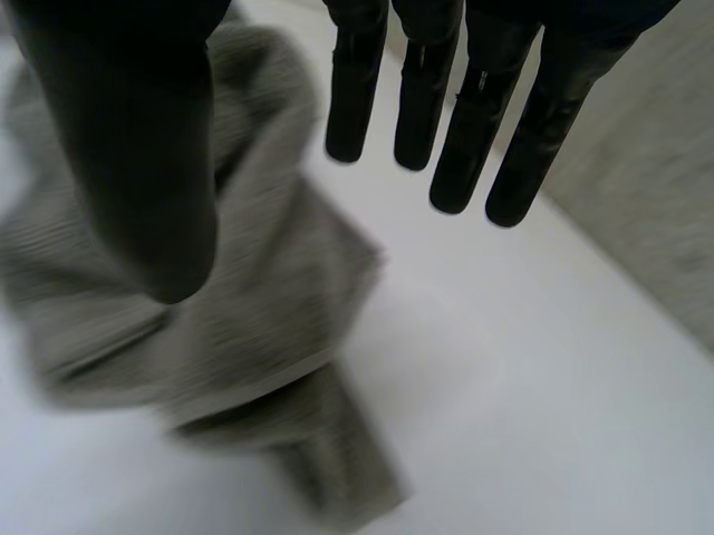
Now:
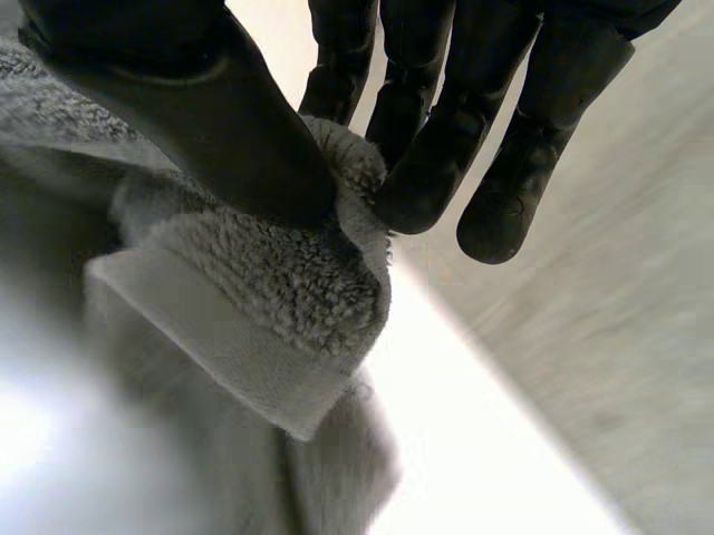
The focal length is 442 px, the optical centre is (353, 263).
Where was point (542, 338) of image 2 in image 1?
[621, 188]
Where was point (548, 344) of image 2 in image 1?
[627, 194]
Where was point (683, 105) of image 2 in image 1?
out of view
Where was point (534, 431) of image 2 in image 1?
[612, 277]
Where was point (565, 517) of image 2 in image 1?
[638, 345]
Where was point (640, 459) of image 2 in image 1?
out of view
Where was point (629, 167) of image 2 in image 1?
out of view
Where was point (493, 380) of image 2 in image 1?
[570, 234]
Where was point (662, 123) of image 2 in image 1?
out of view
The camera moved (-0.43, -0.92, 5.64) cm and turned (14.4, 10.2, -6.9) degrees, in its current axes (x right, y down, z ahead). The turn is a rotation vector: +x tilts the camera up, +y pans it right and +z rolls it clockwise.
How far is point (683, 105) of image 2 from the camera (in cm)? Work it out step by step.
In image 1: out of view, so can't triangulate
Depth ≈ 55.5 cm
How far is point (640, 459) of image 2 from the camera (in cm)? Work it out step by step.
In image 1: out of view, so can't triangulate
Depth ≈ 53.9 cm
